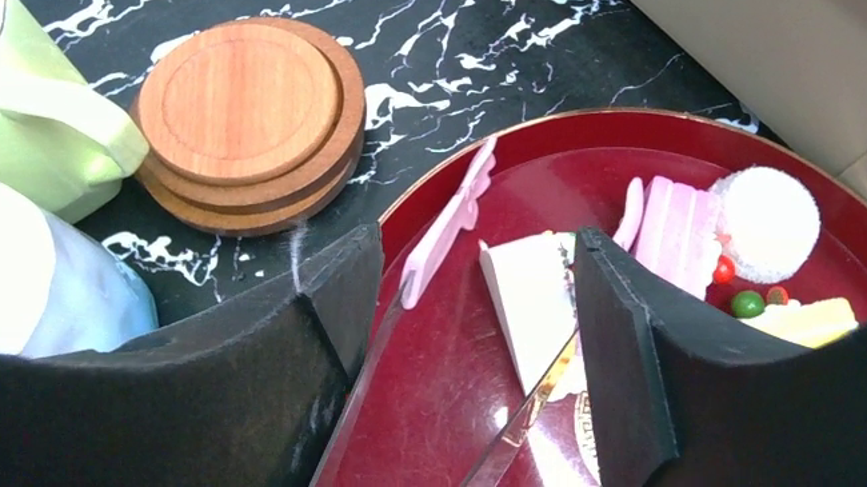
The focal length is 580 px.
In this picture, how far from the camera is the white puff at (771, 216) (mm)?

~274 mm.

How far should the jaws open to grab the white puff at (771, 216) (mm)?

~45 mm.

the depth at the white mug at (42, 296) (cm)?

~18.2 cm.

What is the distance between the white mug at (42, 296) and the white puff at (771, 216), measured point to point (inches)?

~11.4 in.

